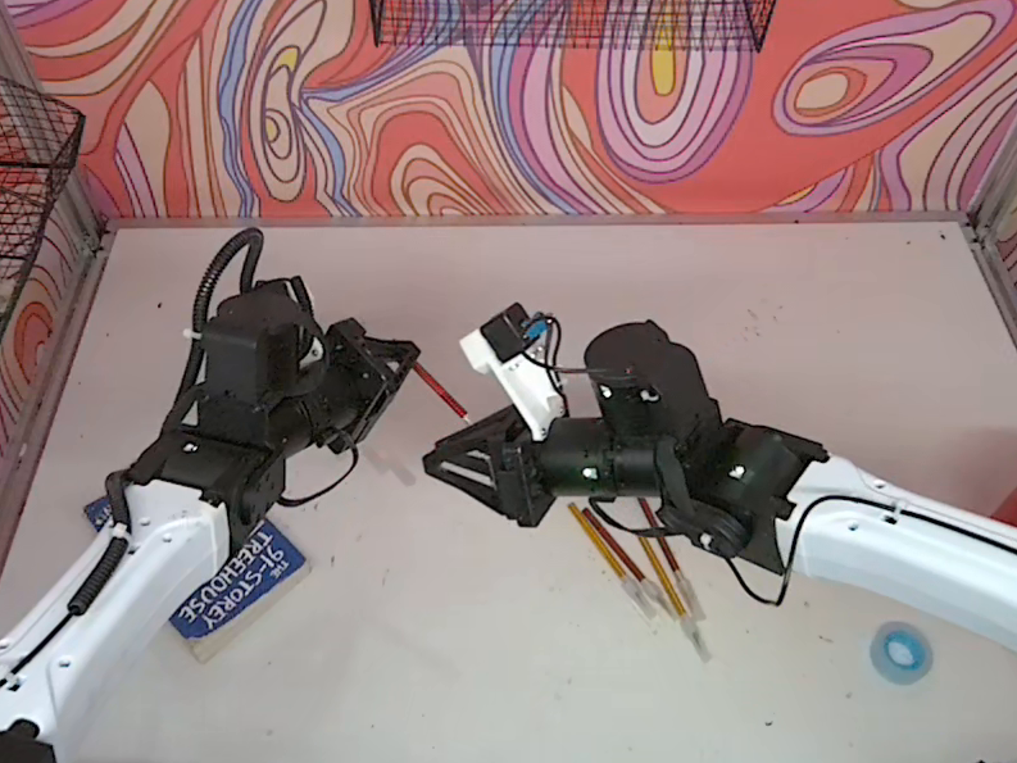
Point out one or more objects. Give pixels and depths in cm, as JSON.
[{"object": "yellow knife centre group", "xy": [635, 593], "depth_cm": 90.3}, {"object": "blue tape roll", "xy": [900, 652], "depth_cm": 87.3}]
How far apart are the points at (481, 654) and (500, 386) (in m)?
0.352
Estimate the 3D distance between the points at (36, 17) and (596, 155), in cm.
66.6
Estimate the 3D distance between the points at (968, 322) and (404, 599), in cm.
74.5
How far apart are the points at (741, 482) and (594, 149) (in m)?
0.689
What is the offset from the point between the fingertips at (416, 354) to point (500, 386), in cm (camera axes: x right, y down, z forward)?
7.4, 1.5, -16.0
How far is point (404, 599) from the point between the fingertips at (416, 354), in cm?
25.6
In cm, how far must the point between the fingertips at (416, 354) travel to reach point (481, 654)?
29.8
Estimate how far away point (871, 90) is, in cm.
113.0
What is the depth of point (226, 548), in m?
0.587
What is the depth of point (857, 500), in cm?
53.0
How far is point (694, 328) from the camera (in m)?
1.122
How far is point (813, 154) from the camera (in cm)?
119.6
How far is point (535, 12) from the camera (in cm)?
105.1
